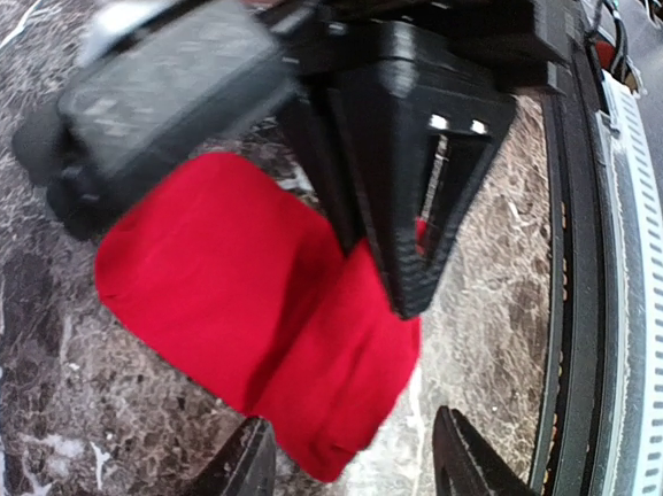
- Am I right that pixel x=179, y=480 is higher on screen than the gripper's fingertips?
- No.
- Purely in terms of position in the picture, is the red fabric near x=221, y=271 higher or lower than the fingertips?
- In the picture, the red fabric near x=221, y=271 appears higher than the fingertips.
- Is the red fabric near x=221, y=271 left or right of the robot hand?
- From what I can see, left.
